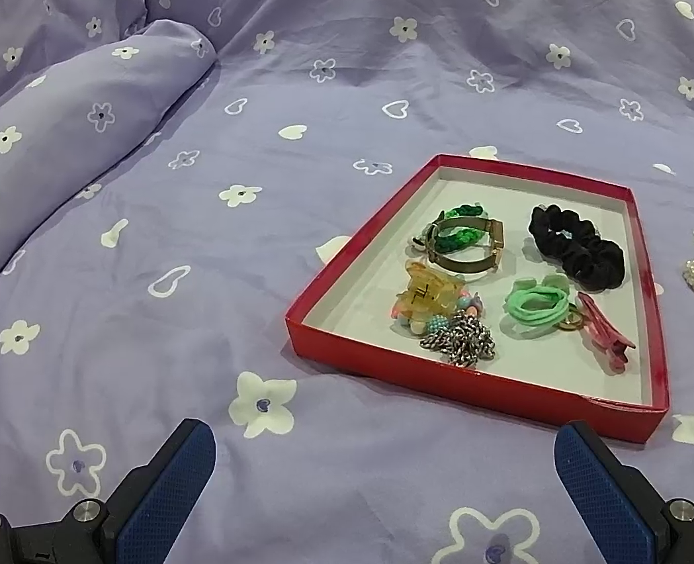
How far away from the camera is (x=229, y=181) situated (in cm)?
42.5

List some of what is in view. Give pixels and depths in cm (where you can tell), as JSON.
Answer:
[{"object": "watch", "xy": [466, 245], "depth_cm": 31.9}, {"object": "chain", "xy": [460, 340]}, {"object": "red tray", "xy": [470, 384], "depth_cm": 18.2}, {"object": "black scrunchie", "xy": [577, 247], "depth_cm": 27.2}, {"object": "pink clip", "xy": [602, 331], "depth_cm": 20.9}]

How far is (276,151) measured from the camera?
0.47m

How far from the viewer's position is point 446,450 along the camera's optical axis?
0.17 meters

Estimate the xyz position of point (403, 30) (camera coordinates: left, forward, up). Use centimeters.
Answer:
(-7.6, 52.7, 37.9)

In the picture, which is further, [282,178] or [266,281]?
[282,178]

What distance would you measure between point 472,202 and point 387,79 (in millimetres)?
286

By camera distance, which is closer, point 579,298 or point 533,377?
point 533,377

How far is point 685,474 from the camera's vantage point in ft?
0.41

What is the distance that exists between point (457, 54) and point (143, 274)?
51.3 cm

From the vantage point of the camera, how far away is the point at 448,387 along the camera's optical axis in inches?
7.47

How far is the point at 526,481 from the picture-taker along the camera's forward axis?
14.5 cm

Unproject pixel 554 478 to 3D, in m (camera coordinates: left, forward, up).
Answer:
(-0.088, 0.144, -0.084)

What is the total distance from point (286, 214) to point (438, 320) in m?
0.19

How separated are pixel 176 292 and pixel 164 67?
47.0 centimetres

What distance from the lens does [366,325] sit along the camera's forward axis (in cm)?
25.5

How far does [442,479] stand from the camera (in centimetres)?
15.6
